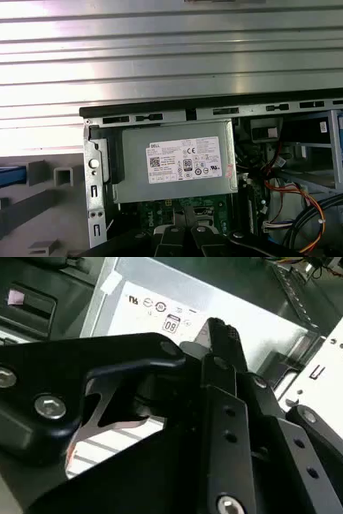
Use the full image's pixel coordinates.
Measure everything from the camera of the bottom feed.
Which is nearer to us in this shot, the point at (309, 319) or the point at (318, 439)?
Should be the point at (318, 439).
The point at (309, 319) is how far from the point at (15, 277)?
I'd say 25.5 cm.
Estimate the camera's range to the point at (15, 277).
Somewhere near 31.6 cm.
